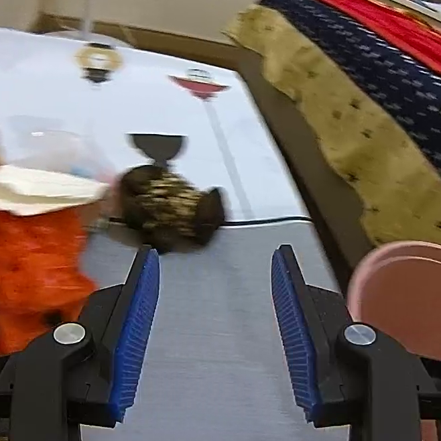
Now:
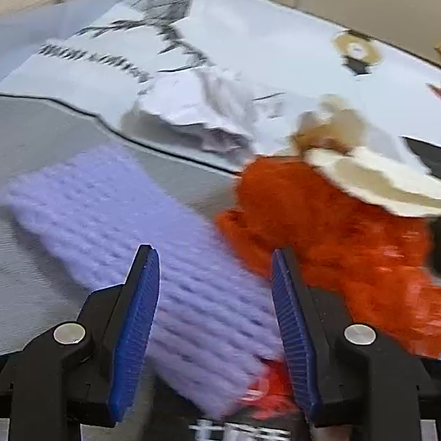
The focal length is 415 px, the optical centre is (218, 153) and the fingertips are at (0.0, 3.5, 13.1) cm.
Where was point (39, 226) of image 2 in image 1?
out of view
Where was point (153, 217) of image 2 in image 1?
out of view
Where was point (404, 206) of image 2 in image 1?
[29, 206]
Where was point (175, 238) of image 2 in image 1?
out of view
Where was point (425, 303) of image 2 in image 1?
[52, 281]
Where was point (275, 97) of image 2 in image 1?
out of view
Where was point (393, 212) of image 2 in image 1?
[19, 213]
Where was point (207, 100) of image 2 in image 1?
out of view
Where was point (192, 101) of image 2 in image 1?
out of view
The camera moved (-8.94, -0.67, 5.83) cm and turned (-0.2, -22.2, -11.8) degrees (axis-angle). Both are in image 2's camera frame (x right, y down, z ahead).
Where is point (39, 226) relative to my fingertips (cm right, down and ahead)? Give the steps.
Match in image 1: out of view, so can't triangulate
Depth by eye ~ 17.1 cm
Right of the camera ~ -8.0 cm
Down from the camera ~ 3.2 cm
Offset = (right, down, depth) - fingertips = (-8.0, 3.2, 17.1) - (0.0, 3.5, 13.1) = (-8.0, -0.3, 4.0) cm
If I closed now, would that point be between the fingertips? no
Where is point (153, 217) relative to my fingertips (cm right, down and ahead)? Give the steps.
Match in image 1: out of view, so can't triangulate
Depth by eye ~ 19.5 cm
Right of the camera = (x - centre x) * depth / focal length = (153 - 218) * 19.5 / 415 = -3.1 cm
Down from the camera = (y - centre y) * depth / focal length = (217 - 153) * 19.5 / 415 = 3.0 cm
Offset = (right, down, depth) - fingertips = (-3.1, 3.0, 19.5) - (0.0, 3.5, 13.1) = (-3.1, -0.5, 6.4) cm
If I closed now, would that point be between the fingertips? no
